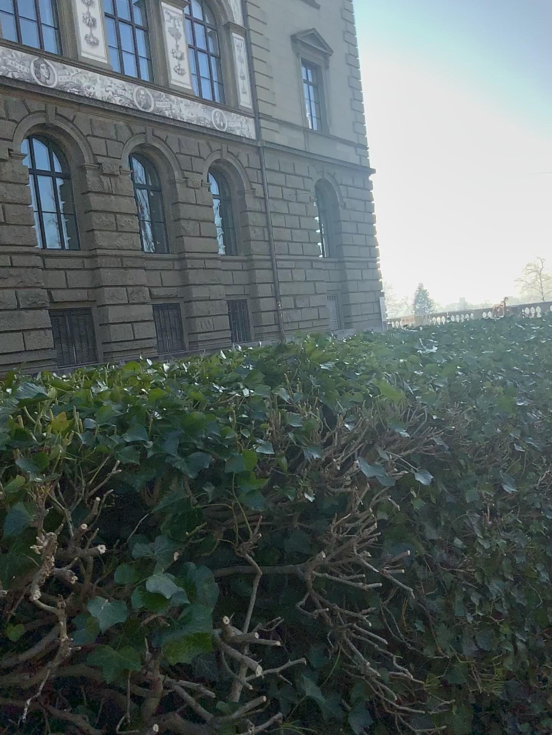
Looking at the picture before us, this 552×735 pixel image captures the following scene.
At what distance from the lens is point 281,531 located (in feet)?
4.67

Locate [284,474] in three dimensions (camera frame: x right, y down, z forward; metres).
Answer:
(0.02, 0.23, 1.25)

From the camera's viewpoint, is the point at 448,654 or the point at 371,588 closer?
the point at 371,588

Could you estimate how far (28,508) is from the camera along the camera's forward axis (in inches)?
29.9

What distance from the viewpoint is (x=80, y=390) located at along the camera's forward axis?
3.62ft

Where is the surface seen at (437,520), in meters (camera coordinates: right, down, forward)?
(0.44, 0.44, 1.67)

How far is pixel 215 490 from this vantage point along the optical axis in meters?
1.07

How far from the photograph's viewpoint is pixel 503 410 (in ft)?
6.68

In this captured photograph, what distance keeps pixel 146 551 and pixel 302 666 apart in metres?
0.52

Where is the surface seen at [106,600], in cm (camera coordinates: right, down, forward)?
(-25, 36, 92)

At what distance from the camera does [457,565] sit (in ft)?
5.49

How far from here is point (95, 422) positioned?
39.4 inches

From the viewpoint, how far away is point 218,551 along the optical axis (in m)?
1.26

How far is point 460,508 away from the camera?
1.72 metres

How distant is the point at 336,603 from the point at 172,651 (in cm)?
66

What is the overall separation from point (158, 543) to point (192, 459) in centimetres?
16

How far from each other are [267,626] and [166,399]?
620 mm

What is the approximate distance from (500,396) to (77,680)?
1.59 m

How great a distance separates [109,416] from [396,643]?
3.21ft

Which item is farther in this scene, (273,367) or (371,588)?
(273,367)
